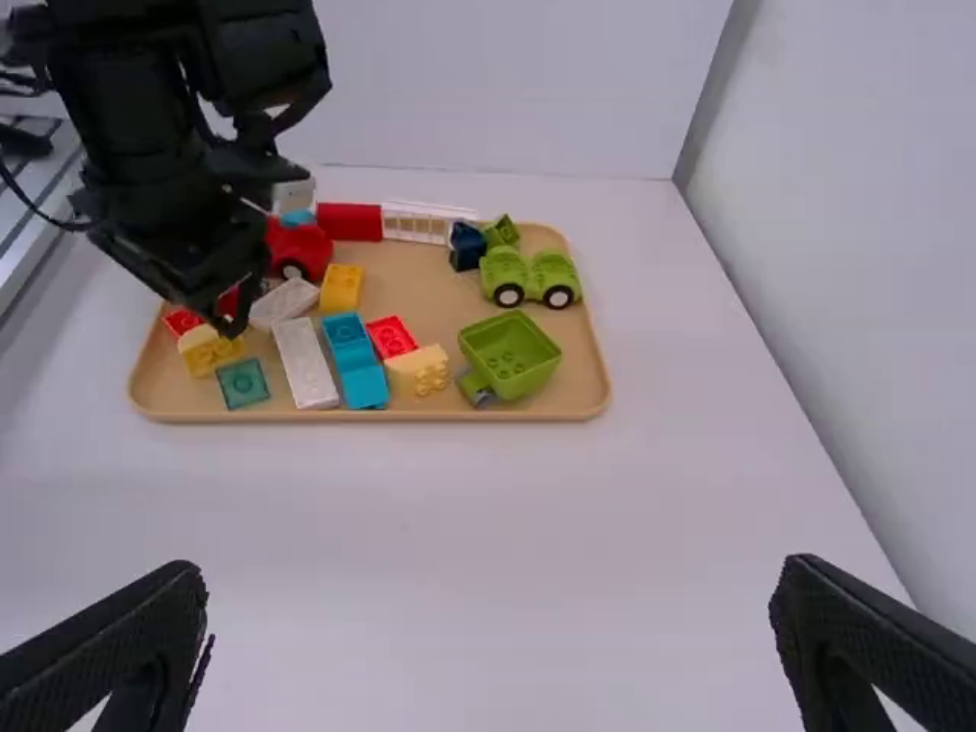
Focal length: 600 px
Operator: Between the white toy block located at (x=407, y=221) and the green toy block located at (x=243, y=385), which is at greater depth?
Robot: white toy block
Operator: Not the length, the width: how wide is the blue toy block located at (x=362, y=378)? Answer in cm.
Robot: 3.3
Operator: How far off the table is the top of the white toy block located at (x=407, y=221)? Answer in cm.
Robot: 4.1
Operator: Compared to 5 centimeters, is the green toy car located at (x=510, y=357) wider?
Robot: Yes.
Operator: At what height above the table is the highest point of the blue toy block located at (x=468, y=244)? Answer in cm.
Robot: 3.9
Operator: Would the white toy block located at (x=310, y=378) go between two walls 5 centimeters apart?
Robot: Yes.
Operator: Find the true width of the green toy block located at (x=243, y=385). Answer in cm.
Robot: 3.3
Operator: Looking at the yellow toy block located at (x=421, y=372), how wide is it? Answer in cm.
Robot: 4.6
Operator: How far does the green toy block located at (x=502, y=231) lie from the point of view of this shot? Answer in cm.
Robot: 61.7
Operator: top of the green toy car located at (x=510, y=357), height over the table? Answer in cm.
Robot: 5.0
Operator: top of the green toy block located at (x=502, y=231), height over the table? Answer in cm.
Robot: 3.0
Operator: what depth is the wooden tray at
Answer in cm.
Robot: 58.2
